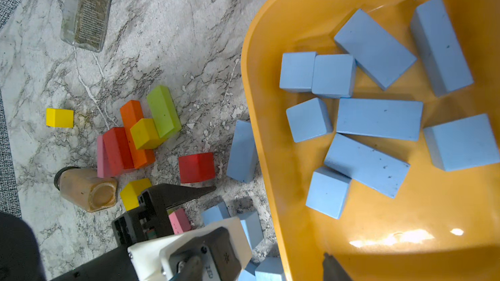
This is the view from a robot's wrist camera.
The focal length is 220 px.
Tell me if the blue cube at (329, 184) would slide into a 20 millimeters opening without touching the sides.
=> No
